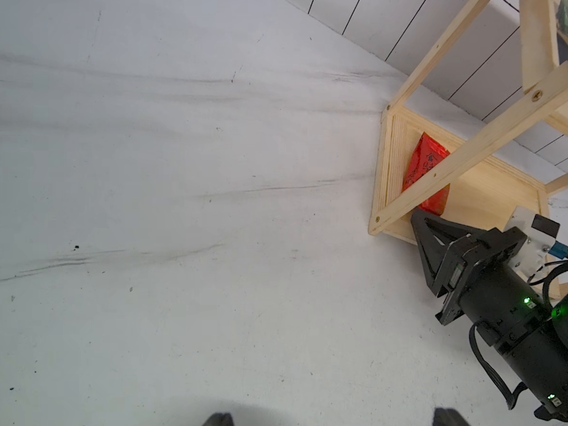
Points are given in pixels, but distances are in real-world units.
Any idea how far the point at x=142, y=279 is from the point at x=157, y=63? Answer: 21.0 cm
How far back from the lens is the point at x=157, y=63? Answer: 36.1 cm
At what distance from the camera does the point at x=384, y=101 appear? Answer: 45.7 cm
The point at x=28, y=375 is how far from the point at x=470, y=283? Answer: 32.2 cm
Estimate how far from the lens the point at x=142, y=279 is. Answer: 27.7 cm
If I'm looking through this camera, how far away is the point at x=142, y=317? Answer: 26.6 cm
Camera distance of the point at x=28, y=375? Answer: 23.4 cm
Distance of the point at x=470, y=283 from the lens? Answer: 23.5 cm
